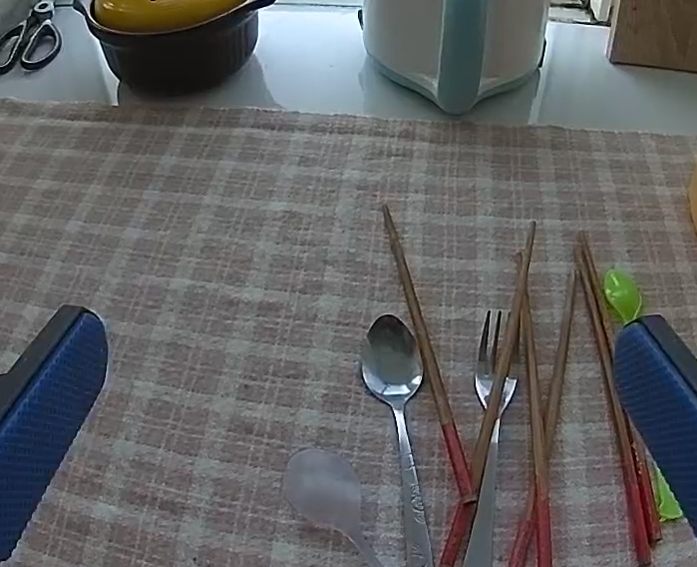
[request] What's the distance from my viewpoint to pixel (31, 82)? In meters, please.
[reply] 0.542 m
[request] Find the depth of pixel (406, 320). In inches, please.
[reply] 14.8 in
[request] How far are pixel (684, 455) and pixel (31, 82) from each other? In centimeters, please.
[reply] 63.2 cm
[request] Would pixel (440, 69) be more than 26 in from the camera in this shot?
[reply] No
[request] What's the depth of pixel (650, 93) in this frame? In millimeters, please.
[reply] 517 mm
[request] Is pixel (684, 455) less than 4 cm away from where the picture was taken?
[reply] No
